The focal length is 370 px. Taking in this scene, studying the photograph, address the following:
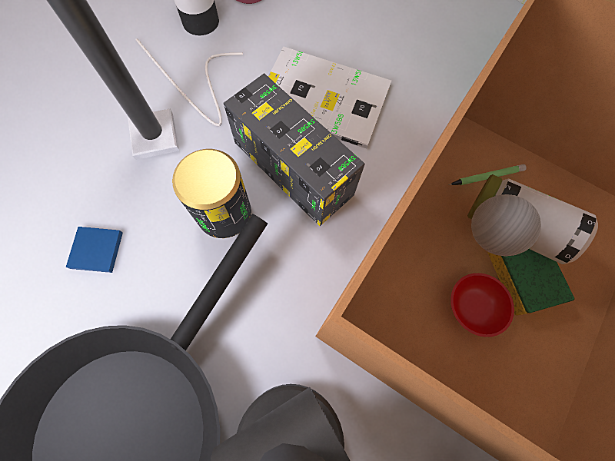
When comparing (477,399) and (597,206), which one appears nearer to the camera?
(477,399)

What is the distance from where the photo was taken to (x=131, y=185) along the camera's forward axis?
519 millimetres

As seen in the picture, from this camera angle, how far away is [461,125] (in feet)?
1.84

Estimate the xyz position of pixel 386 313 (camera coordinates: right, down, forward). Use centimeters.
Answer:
(9.9, 10.5, 46.8)

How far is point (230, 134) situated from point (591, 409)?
1.838ft

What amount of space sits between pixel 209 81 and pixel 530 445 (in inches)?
22.71

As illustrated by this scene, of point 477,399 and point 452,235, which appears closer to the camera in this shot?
point 477,399

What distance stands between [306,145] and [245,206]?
10.5 cm

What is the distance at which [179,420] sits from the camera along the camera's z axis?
0.42 m

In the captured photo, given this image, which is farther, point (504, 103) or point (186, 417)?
point (504, 103)

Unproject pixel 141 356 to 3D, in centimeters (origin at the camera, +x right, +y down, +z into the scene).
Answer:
(-19.8, 15.0, 44.3)

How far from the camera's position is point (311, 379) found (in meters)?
0.44

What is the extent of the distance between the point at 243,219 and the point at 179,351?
0.17 m

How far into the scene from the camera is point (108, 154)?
534 millimetres

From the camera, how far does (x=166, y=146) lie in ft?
1.72

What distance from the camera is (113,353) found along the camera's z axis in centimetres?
44.3

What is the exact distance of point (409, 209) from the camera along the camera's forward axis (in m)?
0.51
